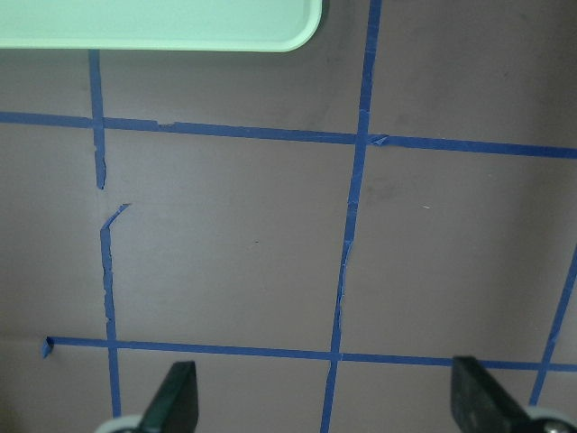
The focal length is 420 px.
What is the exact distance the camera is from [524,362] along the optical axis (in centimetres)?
46.4

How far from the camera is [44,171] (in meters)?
0.395

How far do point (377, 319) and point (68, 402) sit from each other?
362mm

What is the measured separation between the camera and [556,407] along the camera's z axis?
0.483m

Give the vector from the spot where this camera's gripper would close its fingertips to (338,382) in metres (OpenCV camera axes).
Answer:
(0.043, 0.127, 0.310)

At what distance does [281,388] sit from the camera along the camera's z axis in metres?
0.472

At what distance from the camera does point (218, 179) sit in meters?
0.399

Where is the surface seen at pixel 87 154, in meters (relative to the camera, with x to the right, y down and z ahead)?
(-0.188, -0.059, 0.390)

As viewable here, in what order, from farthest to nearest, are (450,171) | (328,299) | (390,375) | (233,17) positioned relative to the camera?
(390,375), (328,299), (450,171), (233,17)

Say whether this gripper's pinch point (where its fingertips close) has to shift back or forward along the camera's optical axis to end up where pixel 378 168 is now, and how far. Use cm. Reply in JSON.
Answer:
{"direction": "forward", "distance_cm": 23.6}

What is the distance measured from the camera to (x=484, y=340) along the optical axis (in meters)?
0.455

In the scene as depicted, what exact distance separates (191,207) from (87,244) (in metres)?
0.114

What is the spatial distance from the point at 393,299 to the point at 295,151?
0.611ft

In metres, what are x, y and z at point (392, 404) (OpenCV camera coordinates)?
(0.118, 0.214, 0.480)

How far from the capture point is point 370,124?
15.11 inches

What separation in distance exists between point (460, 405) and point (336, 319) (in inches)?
12.31

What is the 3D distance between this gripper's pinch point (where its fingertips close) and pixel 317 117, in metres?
0.267

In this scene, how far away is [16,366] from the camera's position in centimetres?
46.2

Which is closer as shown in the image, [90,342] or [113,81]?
[113,81]

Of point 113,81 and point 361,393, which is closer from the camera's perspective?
point 113,81

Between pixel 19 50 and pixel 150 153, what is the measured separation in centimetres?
14.0

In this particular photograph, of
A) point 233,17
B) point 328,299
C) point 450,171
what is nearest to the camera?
point 233,17

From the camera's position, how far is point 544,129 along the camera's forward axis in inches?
15.18

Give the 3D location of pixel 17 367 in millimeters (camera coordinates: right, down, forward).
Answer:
(-302, 166, 462)

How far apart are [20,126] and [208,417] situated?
0.364 m

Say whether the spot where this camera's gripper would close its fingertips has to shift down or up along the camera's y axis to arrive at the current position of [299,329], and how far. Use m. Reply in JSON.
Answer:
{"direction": "down", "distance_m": 0.062}

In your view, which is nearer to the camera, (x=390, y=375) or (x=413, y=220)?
(x=413, y=220)
